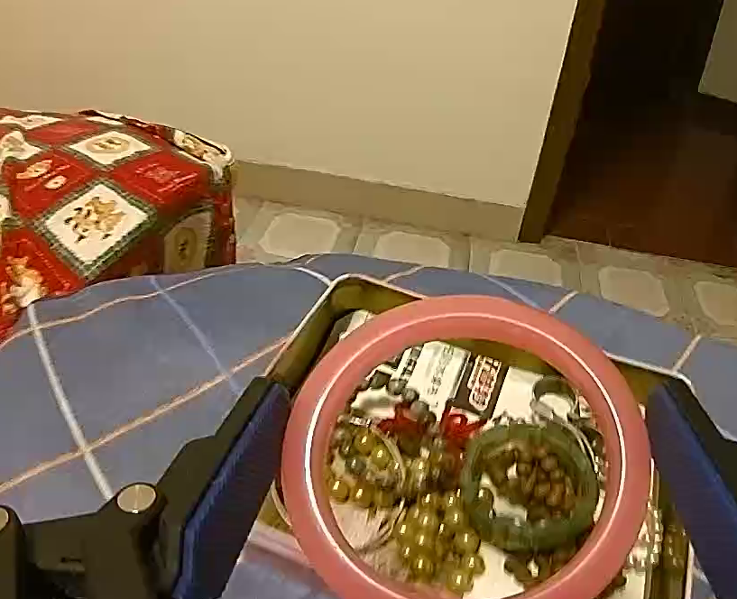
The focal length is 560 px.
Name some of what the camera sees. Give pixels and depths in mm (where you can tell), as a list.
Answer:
- blue checked cloth (117, 391): 281 mm
- dark doorway (706, 17): 2241 mm
- open pink tin (308, 347)
- green bangle (523, 527)

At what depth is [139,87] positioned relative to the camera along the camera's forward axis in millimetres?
1403

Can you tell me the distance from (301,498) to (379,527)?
0.476 ft

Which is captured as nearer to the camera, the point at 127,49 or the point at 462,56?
the point at 462,56

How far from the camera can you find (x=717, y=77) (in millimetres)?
2434

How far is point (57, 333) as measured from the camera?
29.7cm

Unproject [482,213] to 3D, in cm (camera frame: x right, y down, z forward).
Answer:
(30.7, -23.3, 147.1)

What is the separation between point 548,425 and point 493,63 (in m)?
1.150

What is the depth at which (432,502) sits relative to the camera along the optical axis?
9.19 inches

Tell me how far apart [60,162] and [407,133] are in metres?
1.025

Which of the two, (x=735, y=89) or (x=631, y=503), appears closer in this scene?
(x=631, y=503)

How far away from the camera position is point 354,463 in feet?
0.816

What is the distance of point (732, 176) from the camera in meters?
2.002

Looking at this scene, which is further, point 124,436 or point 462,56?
point 462,56

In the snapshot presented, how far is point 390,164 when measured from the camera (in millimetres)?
1430

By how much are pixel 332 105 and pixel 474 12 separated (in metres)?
0.428

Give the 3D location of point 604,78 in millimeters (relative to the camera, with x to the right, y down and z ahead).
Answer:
(1223, -1156, 2562)

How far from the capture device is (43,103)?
148.8 cm
